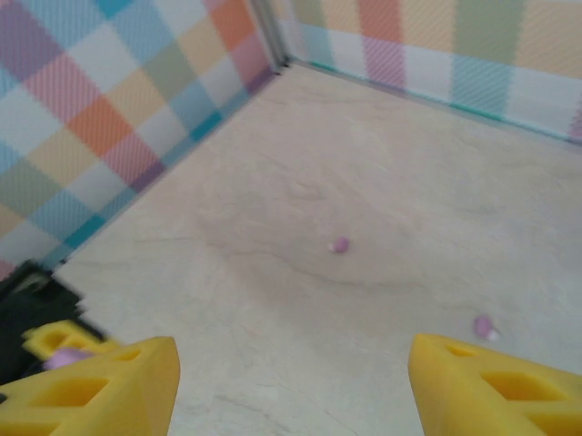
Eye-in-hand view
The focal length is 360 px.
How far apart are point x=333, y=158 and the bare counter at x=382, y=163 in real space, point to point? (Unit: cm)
8.3 centimeters.
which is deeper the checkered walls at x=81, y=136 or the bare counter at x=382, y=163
The checkered walls.
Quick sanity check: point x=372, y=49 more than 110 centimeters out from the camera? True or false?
False.
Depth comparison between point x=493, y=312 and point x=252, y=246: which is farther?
Point x=252, y=246.
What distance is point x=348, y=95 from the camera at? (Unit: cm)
67.3 centimeters.
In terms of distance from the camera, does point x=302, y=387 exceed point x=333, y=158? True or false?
False.
